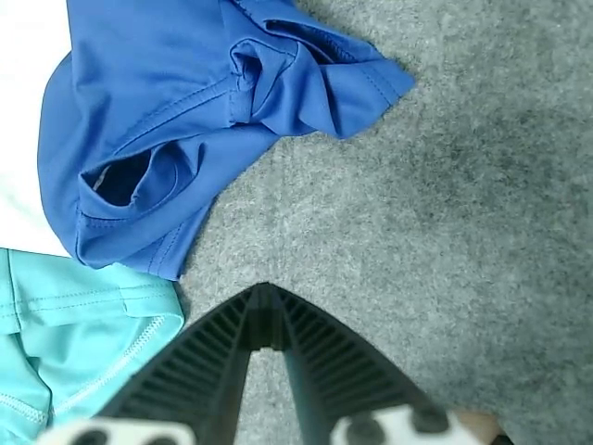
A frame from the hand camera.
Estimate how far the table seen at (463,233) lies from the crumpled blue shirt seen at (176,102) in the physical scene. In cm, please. Best guess: 17.2 cm.
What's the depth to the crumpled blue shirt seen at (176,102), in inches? Its depth is about 9.2 in.
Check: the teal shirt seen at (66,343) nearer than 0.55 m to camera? yes
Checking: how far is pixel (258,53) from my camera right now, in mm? Maybe 184 mm.
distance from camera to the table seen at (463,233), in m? Estimated at 0.222 m.
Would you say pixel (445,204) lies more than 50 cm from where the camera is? no
